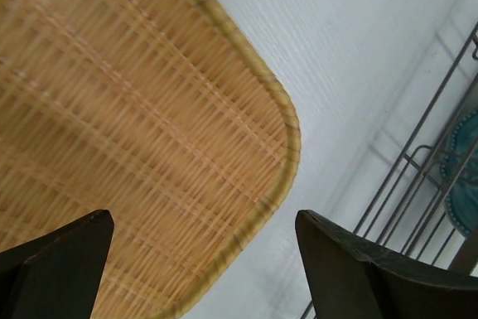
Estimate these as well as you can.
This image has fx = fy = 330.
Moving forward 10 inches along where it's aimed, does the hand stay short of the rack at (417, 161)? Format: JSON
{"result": false}
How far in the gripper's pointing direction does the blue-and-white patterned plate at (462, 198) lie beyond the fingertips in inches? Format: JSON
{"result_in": 3.3}
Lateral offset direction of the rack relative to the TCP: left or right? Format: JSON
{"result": "right"}
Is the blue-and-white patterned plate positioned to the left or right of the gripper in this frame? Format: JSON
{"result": "right"}
